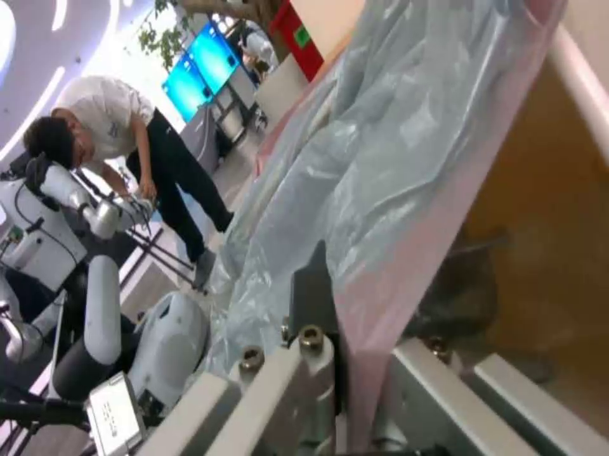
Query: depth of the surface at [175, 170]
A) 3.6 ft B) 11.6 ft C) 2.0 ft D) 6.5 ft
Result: D
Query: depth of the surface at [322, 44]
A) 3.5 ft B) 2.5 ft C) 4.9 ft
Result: B
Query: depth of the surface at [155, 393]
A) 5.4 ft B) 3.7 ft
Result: B
